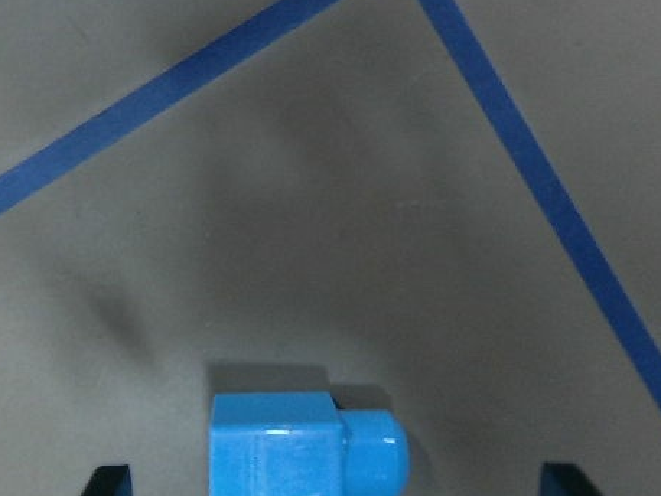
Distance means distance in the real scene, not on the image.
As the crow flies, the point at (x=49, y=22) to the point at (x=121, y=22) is 2.2 centimetres.
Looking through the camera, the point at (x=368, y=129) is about 21.1 centimetres away.
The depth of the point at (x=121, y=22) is 20.0 centimetres.
